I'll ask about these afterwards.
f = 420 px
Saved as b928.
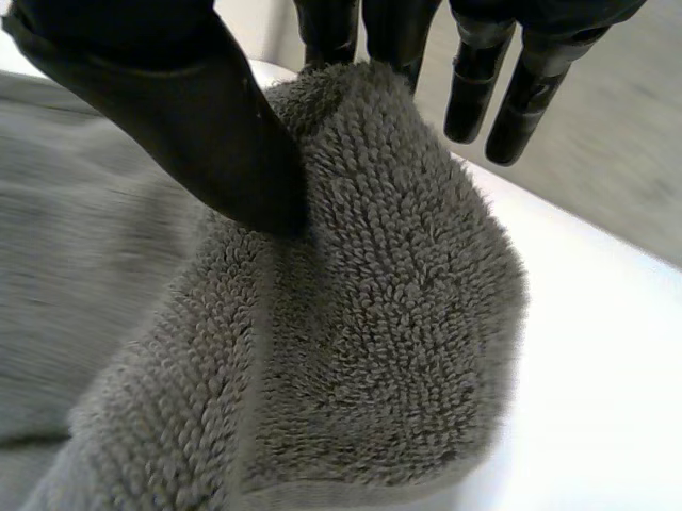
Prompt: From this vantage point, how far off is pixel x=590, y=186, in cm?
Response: 55.7 centimeters

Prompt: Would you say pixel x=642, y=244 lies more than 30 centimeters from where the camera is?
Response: Yes

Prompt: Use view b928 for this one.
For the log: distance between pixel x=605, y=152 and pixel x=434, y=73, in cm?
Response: 28.7 centimeters

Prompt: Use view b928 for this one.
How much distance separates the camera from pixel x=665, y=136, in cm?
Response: 49.5 centimeters

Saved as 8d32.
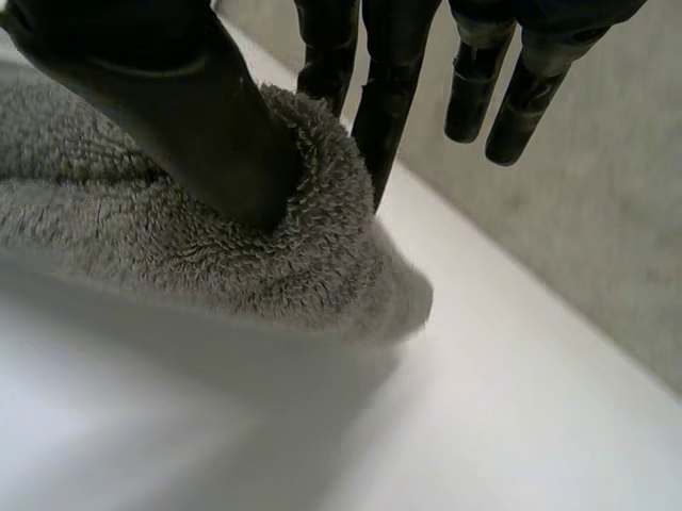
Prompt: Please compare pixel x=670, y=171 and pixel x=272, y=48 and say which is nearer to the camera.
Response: Pixel x=670, y=171

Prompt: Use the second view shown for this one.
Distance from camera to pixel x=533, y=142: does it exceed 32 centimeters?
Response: Yes

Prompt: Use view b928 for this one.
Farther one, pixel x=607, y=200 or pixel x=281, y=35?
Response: Pixel x=281, y=35

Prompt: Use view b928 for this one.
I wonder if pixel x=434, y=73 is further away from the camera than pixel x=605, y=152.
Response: Yes

